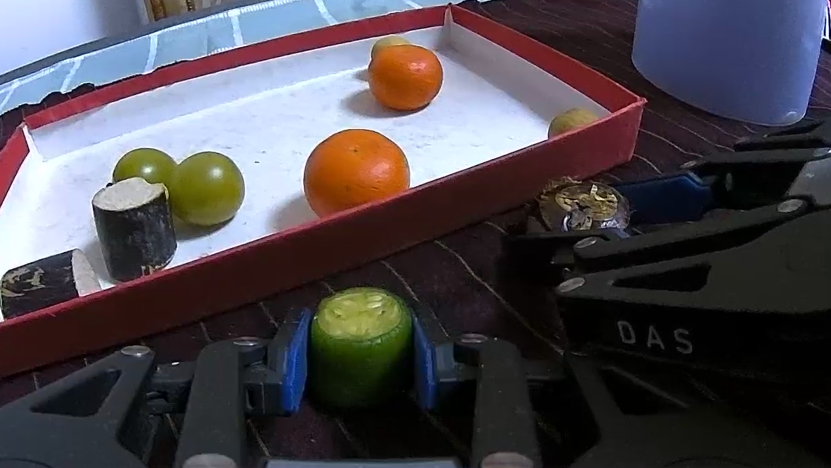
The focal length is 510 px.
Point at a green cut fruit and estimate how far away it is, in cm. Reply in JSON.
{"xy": [362, 330], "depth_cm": 13.3}
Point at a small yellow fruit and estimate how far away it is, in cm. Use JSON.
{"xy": [573, 118], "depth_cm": 22.2}
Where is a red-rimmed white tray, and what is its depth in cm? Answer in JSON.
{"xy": [264, 103], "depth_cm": 32.0}
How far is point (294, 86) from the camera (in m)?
0.336
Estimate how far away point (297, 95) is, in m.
0.323
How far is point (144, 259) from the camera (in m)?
0.194
